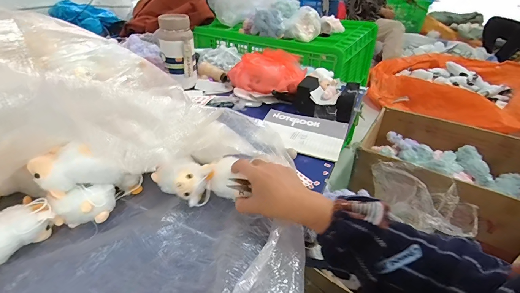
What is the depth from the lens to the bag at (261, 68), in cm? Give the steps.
Edge pixels: (227, 73), (306, 73)
Real size parallel to the image plane: about 23.2 cm
Apparent size = 306 - 227 = 79 px
Focal length: about 280 px
Depth = focal length * real size / apparent size = 280 * 23.2 / 79 = 82.2 cm
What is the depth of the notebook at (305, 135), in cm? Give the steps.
Edge pixels: (263, 120), (346, 135)
Real size parallel to the image plane: about 19.8 cm
Apparent size = sqrt((346 - 263)^2 + (135 - 120)^2) = 84 px
Depth = focal length * real size / apparent size = 280 * 19.8 / 84 = 66.0 cm
